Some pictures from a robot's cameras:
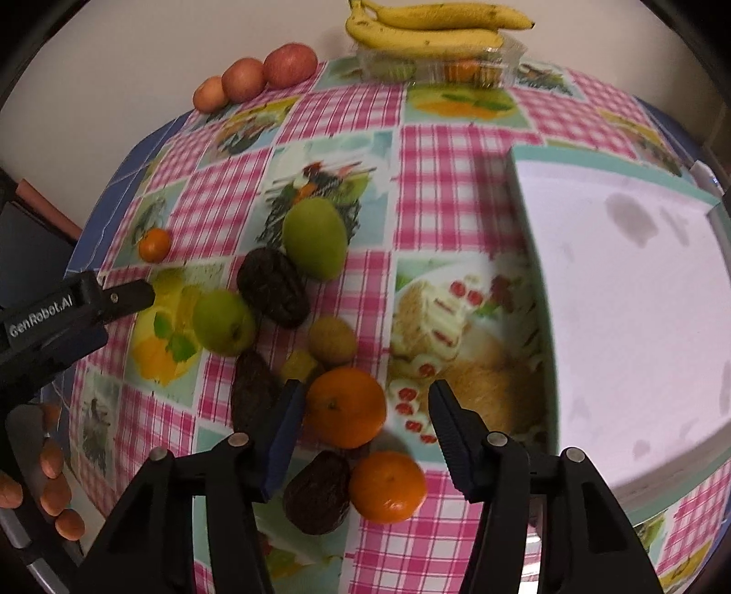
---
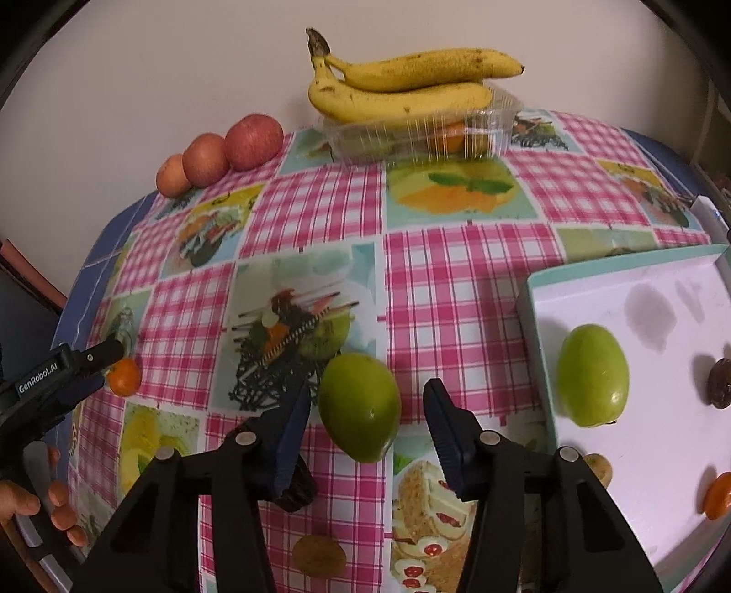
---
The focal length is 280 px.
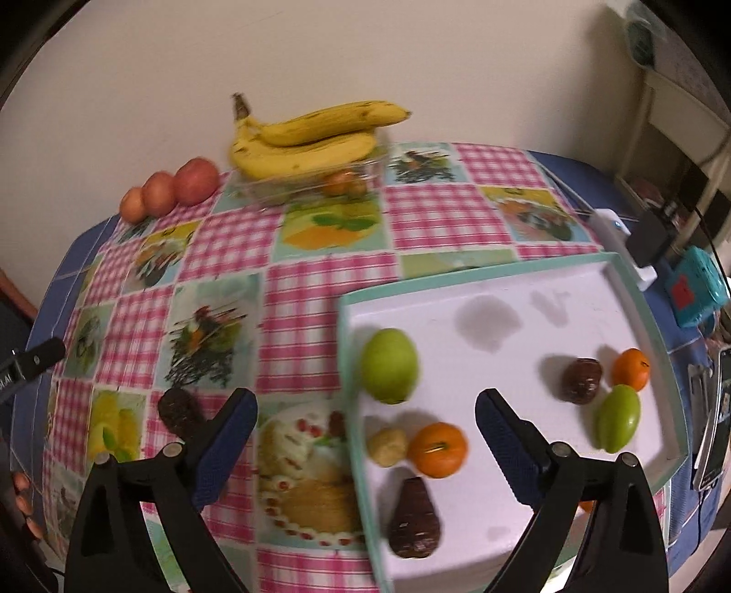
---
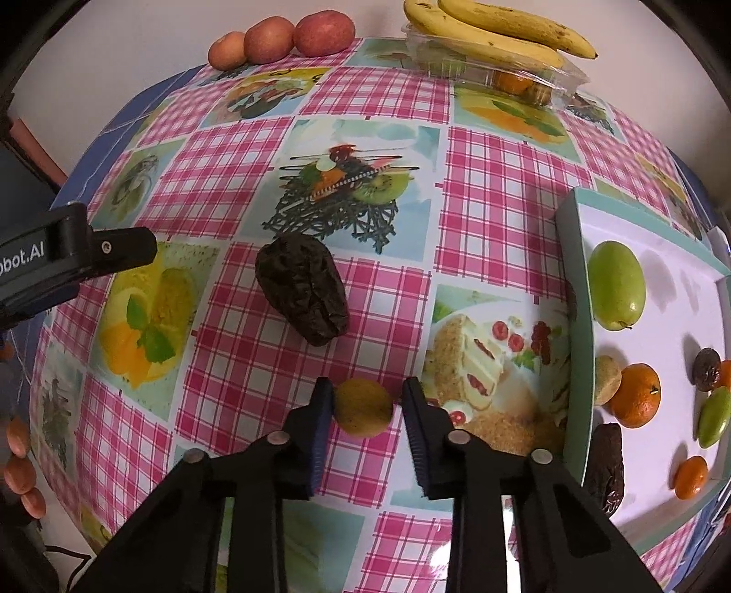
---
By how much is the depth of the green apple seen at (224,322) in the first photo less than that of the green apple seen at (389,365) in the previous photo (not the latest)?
2.3 cm

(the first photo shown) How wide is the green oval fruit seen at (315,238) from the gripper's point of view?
4.0 cm

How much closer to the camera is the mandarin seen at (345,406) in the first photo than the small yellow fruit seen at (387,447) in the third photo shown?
3.9 cm

